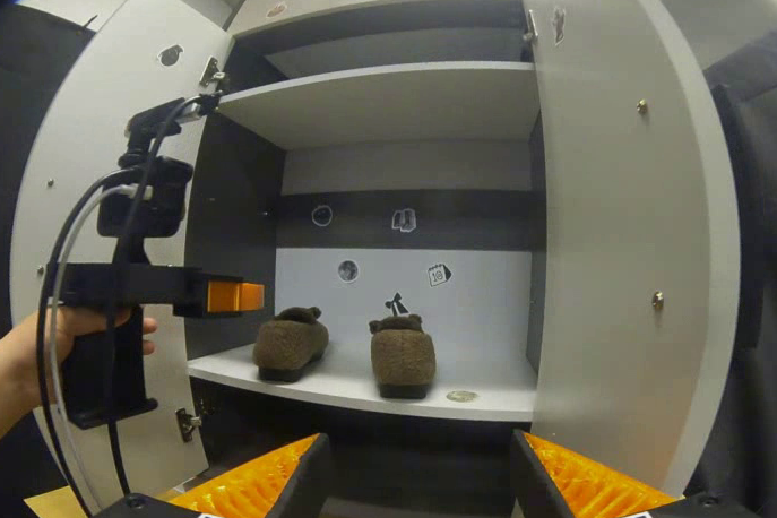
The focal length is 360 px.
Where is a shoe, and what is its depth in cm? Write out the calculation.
Location: (402, 345)
Edges: (371, 360), (434, 354)
Span in pixels = sqrt((434 - 371)**2 + (360 - 354)**2) = 63 px
True span ~ 7.2 cm
Distance from the camera = focal length * true span / span in pixels = 360 * 7.2 / 63 = 41.1 cm
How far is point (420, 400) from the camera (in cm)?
39.2
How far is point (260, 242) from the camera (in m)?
0.634
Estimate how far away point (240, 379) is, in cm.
41.3
